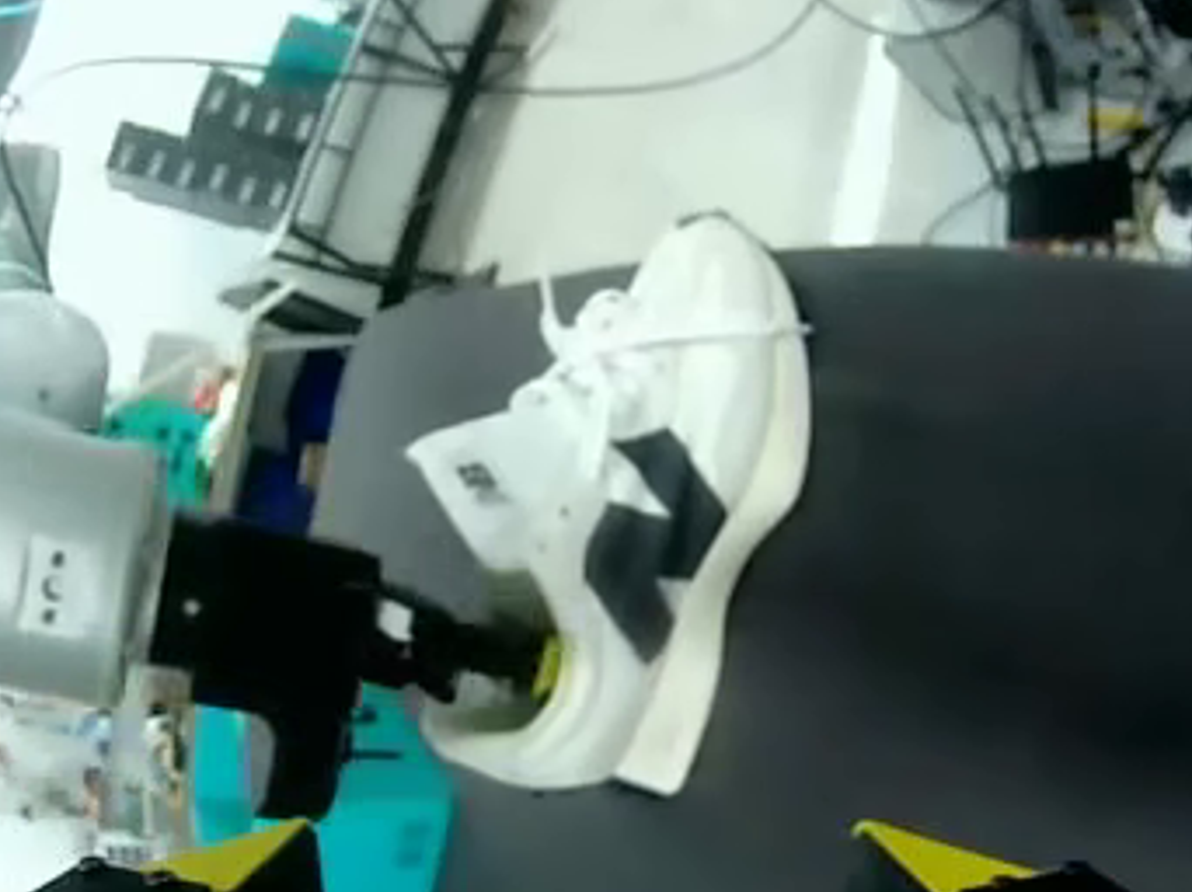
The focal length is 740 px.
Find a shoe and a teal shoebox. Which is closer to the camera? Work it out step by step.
Shoe: at (636, 472), depth ≈ 31.5 cm
Teal shoebox: at (388, 820), depth ≈ 51.8 cm
Comparison: 31.5 < 51.8
Answer: shoe
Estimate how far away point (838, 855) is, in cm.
27.6
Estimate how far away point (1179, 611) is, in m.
0.181
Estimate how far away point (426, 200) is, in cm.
301.7
